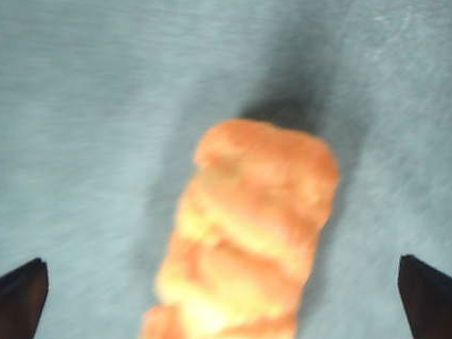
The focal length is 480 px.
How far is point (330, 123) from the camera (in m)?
0.201
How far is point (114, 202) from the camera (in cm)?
22.4
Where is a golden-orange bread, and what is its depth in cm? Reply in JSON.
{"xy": [254, 206], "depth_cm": 15.7}
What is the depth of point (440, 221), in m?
0.190
